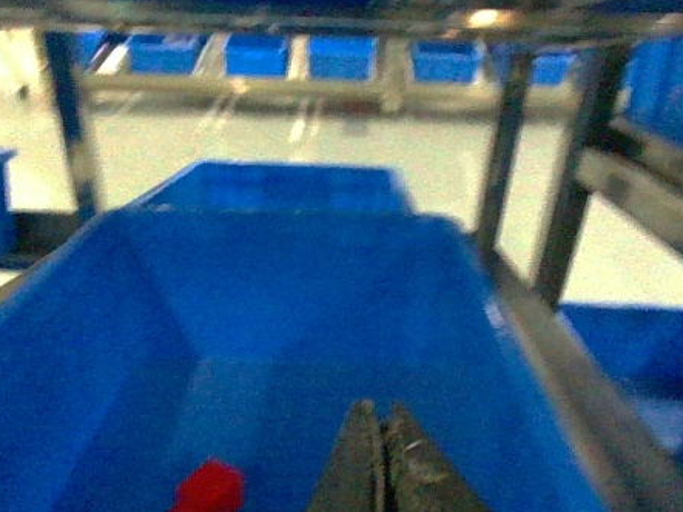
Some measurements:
Input: Estimate, in the real 3D scene, the distance from the spot at (207, 440) to the spot at (248, 188). Roughly is fine. Don't use digits.
Output: twenty-two inches
Input: Could you figure out which of the spot at (207, 440) and the spot at (248, 188) is farther away?
Output: the spot at (248, 188)
Input: Who's farther from the camera here, the spot at (537, 262) or the spot at (583, 361)?
Output: the spot at (537, 262)
Input: How far is the spot at (583, 361) away from the spot at (537, 262)? Roughly is fine. Don't use digits.
Output: fourteen inches
Input: Depth reading at the spot at (557, 184)? Roughly is fine. Don't use digits.
Output: thirty-seven inches
Input: Camera-to-spot at (228, 434) range? Roughly is fine. Don't use digits.
Output: twenty-one inches
Input: Could you estimate how far the spot at (85, 424) is from the camera? Roughly is fine. Don't use digits.
Output: nineteen inches
